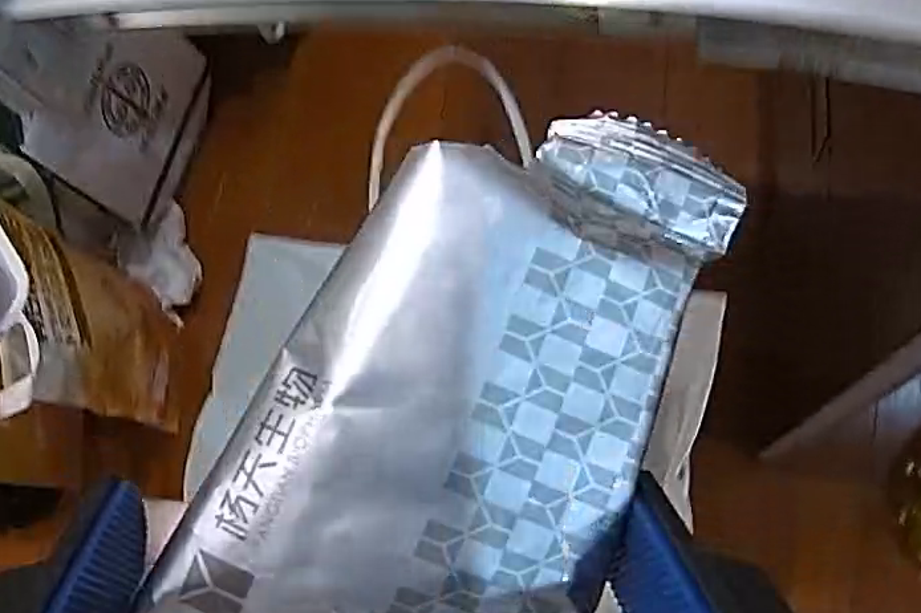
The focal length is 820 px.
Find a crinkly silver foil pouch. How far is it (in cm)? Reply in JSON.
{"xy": [418, 461], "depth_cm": 10.8}
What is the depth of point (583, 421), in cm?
10.9
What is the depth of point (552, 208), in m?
0.116
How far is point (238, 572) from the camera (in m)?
0.106
